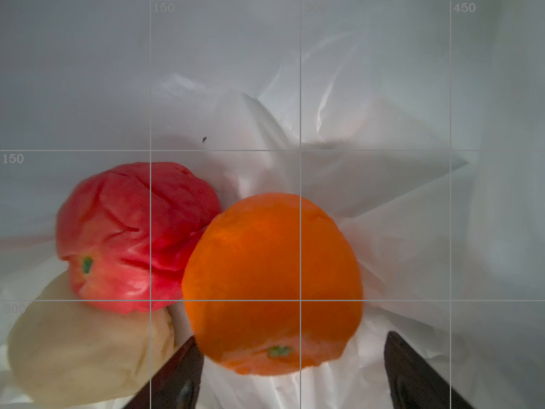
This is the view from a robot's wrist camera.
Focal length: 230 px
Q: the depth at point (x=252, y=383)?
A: 14.6 centimetres
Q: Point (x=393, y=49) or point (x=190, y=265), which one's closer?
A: point (x=190, y=265)
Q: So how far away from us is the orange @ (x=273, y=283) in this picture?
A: 7.6 centimetres
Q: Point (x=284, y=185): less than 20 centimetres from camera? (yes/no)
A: yes
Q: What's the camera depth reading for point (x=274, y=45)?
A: 13.5 centimetres
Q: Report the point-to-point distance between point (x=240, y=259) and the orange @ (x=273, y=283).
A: 1.3 centimetres
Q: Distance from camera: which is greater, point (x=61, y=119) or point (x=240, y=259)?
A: point (x=61, y=119)
